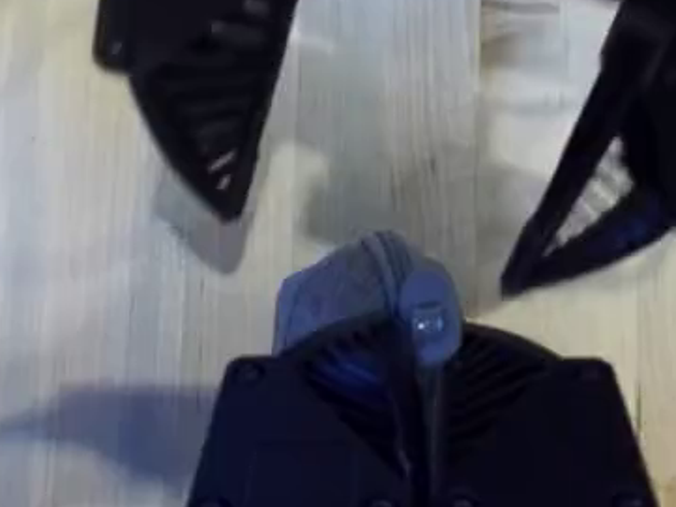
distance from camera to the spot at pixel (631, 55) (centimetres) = 18
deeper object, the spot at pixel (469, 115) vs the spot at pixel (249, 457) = spot at pixel (469, 115)
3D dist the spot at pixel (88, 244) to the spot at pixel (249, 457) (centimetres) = 19
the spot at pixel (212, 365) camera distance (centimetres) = 31
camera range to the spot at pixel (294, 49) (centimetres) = 33
